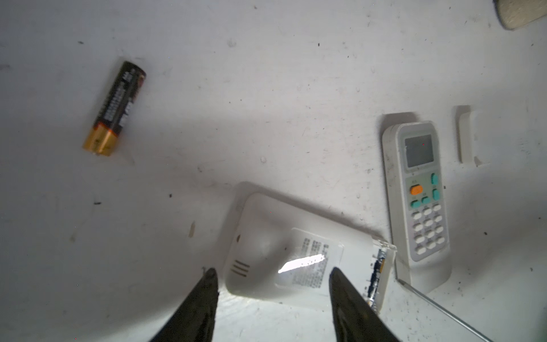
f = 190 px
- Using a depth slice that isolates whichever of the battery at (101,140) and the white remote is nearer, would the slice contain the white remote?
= no
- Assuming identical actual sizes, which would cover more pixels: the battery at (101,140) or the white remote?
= the battery
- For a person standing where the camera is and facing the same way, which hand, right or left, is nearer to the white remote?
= right
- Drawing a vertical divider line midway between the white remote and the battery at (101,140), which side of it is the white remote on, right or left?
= right
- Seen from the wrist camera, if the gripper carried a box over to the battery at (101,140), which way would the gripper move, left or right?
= left
